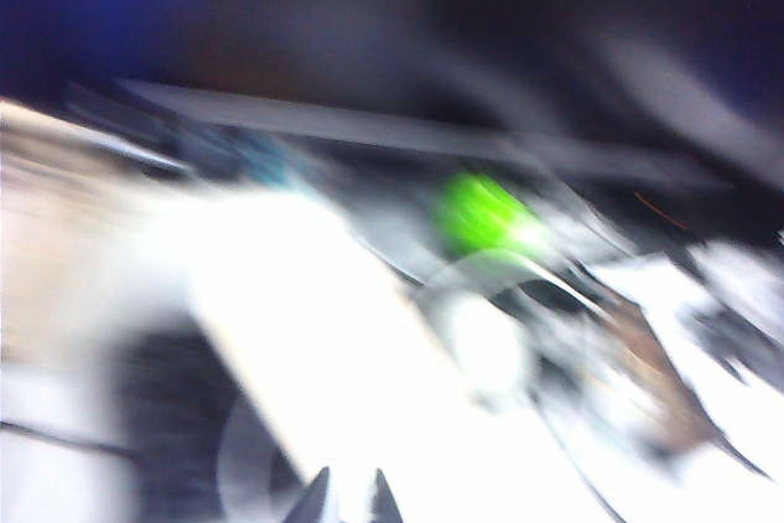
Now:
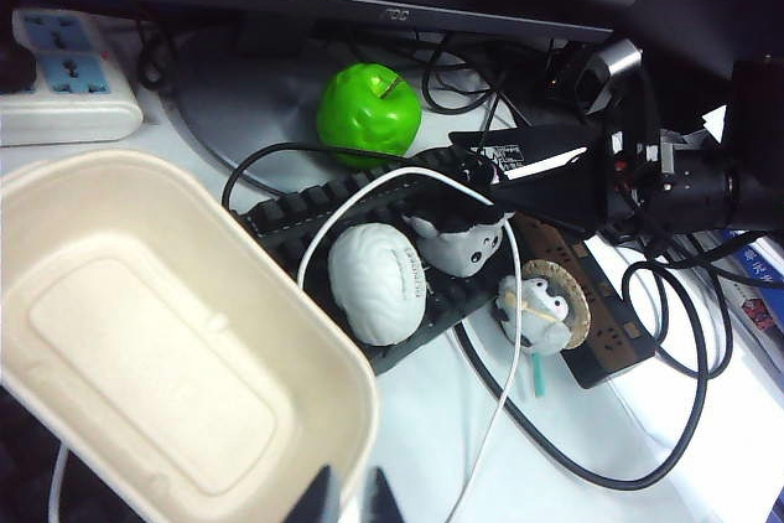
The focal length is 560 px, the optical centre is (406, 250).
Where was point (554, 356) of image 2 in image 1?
[625, 436]
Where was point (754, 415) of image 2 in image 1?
out of view
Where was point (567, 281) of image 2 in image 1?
[636, 364]
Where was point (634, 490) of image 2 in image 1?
out of view
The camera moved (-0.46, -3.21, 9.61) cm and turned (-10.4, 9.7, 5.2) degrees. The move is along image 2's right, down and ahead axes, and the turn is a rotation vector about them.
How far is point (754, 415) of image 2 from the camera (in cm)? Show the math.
Match in image 1: out of view, so can't triangulate
Depth by eye ≈ 57.6 cm
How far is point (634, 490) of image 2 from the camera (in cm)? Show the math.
Match in image 1: out of view, so can't triangulate
Depth by eye ≈ 41.8 cm
